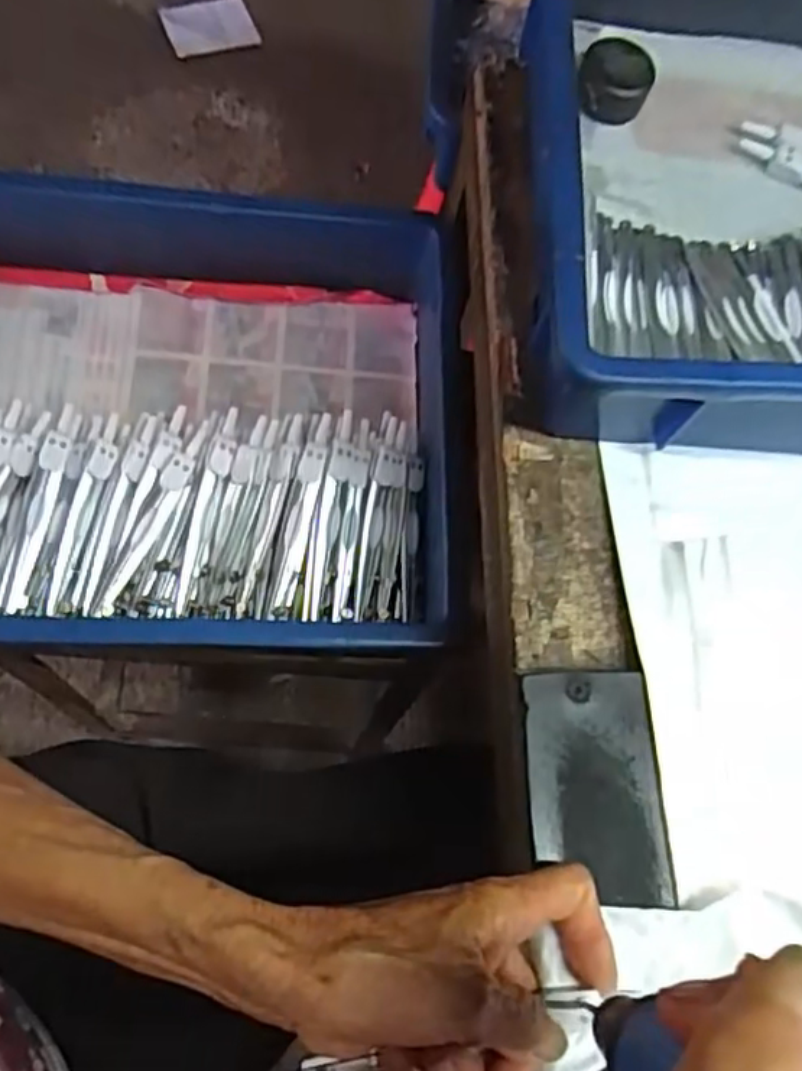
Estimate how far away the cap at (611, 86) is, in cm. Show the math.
Edges: (616, 35), (616, 126)
True span ≈ 4.6 cm
Apparent span = 126 - 35 = 91 px
Focal length ≈ 840 px
Distance from the camera = focal length × true span / apparent span = 840 × 4.6 / 91 = 42.5 cm
